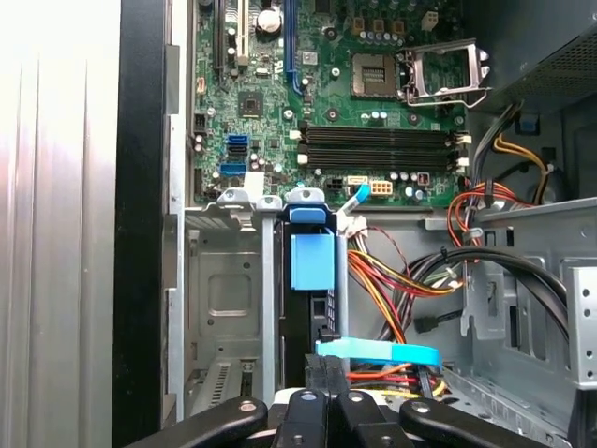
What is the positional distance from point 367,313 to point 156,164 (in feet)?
0.785

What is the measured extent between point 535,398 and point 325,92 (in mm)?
286

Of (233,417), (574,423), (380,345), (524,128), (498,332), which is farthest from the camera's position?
(524,128)

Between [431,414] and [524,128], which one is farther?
[524,128]

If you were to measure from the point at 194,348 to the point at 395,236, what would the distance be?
0.659 feet

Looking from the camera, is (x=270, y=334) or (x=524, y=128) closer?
(x=270, y=334)

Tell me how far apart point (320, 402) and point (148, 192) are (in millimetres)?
105

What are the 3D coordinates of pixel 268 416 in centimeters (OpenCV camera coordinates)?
(-0.9, 5.6, 10.6)

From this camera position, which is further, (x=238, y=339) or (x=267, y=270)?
(x=238, y=339)

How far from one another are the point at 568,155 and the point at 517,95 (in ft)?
0.303

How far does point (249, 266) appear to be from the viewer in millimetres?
322

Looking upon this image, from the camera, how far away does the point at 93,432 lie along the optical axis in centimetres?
30.3

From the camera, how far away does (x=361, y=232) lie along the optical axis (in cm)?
31.7

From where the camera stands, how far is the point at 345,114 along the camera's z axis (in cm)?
32.8

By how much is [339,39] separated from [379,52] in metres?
0.037

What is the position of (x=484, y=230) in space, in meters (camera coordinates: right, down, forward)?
(0.156, 0.005, 0.310)

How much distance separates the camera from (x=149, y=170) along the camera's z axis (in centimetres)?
15.4

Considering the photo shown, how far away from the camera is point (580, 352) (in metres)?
0.181

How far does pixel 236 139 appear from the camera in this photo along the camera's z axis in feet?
1.015

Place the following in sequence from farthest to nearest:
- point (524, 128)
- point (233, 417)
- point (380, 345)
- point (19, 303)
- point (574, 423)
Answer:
point (524, 128), point (19, 303), point (574, 423), point (380, 345), point (233, 417)

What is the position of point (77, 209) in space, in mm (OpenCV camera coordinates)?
(-190, -12, 316)

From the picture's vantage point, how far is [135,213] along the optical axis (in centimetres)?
15.2

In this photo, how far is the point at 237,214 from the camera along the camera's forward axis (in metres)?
0.215
